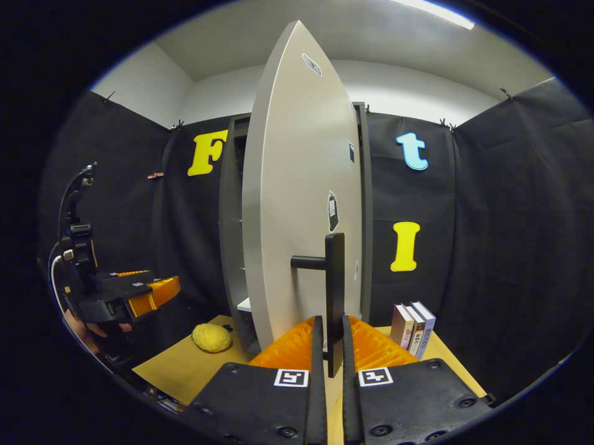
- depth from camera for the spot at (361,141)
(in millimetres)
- The spot at (361,141) sits about 332 millimetres away.
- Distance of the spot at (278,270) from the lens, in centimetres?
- Maybe 11.4 centimetres.
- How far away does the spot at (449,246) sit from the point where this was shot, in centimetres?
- Roughly 74.6 centimetres from the viewpoint.
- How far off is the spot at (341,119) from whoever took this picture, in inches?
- 9.3 inches or so.
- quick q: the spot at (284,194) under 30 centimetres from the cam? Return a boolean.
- true
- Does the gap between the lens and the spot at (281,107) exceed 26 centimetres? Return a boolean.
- false
